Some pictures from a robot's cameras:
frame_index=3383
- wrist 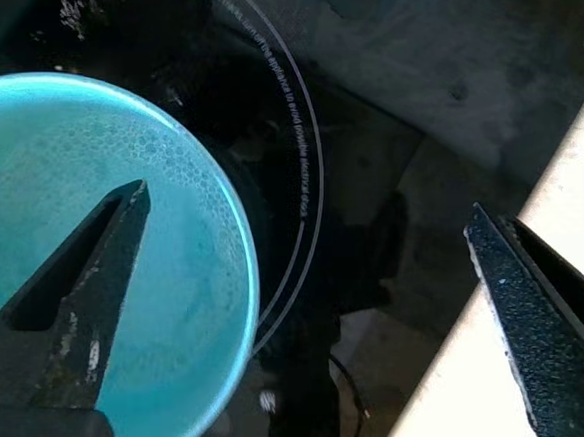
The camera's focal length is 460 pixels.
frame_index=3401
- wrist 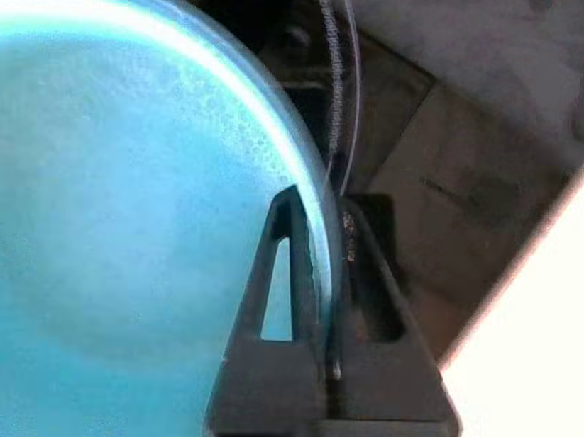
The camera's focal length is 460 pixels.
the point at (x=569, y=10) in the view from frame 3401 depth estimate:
14.1 cm
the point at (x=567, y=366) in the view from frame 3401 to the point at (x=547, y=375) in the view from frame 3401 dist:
0.7 cm
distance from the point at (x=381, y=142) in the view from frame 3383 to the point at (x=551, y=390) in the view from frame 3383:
11.1 cm
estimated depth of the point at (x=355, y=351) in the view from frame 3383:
18.1 cm
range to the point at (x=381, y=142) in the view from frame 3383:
17.7 cm
